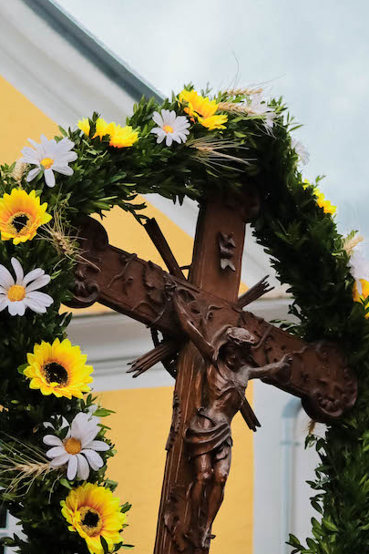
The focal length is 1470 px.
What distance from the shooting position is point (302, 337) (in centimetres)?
610

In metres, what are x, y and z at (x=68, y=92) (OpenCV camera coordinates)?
(-0.89, -1.41, 11.21)

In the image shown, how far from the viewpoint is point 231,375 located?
17.7 feet

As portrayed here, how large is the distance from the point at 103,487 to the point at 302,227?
1594 mm

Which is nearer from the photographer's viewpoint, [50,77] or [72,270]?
[72,270]

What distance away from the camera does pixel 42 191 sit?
5083mm

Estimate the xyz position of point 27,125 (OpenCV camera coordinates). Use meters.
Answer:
(-1.21, -1.17, 11.36)

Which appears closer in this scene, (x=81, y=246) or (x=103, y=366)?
(x=81, y=246)

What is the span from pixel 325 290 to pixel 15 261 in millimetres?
1549

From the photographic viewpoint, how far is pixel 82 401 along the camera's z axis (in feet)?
15.9

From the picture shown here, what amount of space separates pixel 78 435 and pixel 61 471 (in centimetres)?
13

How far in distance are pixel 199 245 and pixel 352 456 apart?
3.26 feet

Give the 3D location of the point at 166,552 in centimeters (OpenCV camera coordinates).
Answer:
(-6, 93, 508)

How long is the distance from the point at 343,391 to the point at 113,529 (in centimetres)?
138

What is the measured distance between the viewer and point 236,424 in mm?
10069

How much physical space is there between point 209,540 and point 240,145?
1480mm

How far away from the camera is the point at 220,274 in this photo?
18.5ft

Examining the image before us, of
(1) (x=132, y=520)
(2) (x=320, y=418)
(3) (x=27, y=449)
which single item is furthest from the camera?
(1) (x=132, y=520)

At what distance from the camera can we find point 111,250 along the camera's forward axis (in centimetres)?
528

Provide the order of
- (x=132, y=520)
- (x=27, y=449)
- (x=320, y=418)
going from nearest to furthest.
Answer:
(x=27, y=449)
(x=320, y=418)
(x=132, y=520)

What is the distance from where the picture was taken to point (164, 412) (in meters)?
10.2

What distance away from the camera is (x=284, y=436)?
9.84 meters

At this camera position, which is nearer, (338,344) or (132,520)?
(338,344)
